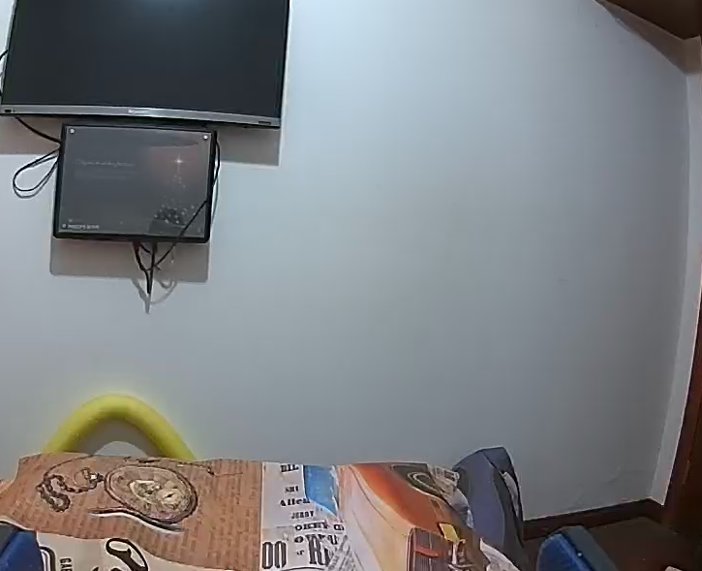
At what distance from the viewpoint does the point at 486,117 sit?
179.6 cm

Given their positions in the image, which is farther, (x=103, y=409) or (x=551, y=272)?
(x=551, y=272)

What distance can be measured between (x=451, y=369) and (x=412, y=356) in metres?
0.149

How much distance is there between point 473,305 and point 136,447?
107.1 cm

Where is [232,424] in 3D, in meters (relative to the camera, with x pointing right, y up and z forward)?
(-0.321, -0.376, 1.572)

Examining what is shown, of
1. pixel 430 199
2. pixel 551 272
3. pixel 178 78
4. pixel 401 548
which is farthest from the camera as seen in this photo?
pixel 551 272

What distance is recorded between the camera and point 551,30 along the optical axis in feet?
6.155

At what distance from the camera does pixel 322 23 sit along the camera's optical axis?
62.89 inches

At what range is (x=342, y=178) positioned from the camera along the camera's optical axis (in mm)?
1643

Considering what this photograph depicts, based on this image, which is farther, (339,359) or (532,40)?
(532,40)

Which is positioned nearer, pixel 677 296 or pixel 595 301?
pixel 595 301

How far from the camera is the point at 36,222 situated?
136.2 centimetres

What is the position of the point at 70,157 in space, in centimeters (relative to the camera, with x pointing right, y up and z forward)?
(-67.0, 32.8, 131.3)

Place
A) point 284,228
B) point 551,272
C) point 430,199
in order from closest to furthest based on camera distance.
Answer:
point 284,228 → point 430,199 → point 551,272

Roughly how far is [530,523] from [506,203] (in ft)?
3.743

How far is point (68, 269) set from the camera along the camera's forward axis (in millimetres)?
1398

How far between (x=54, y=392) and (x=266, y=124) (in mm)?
890

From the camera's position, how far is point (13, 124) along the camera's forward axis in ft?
4.338

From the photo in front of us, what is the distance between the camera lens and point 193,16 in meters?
1.405

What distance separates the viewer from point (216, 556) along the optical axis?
64.1 centimetres

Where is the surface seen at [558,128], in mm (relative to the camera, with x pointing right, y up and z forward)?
(707, 543, 1899)

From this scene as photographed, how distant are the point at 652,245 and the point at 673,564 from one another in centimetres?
119.3

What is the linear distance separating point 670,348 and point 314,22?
180.9 centimetres
